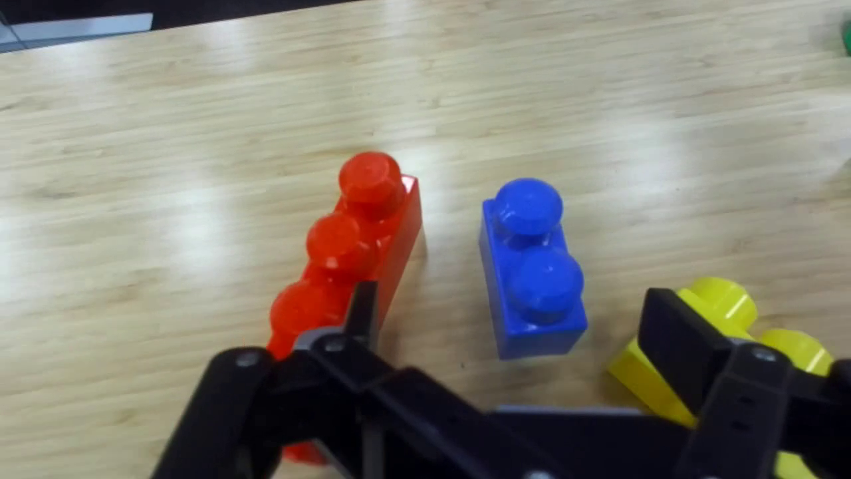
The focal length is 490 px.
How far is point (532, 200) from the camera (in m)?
0.180
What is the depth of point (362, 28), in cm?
31.9
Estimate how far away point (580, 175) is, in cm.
25.3
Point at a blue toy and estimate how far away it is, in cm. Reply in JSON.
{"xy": [533, 273], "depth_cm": 17.0}
